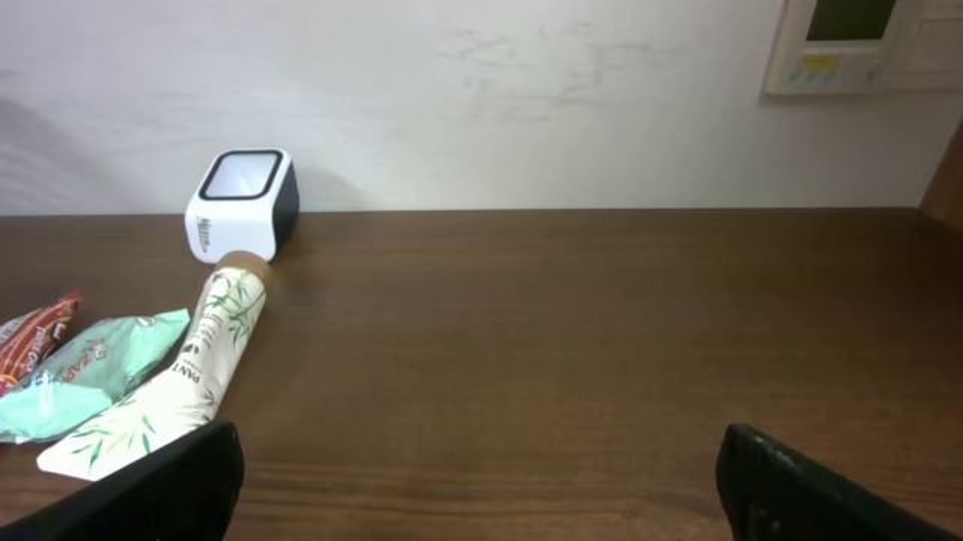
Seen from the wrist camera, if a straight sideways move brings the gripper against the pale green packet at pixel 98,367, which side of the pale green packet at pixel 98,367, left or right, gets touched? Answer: right
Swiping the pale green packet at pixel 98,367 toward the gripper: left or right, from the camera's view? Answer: right
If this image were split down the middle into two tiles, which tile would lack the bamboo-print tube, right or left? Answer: right
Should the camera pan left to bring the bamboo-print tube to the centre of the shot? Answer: yes
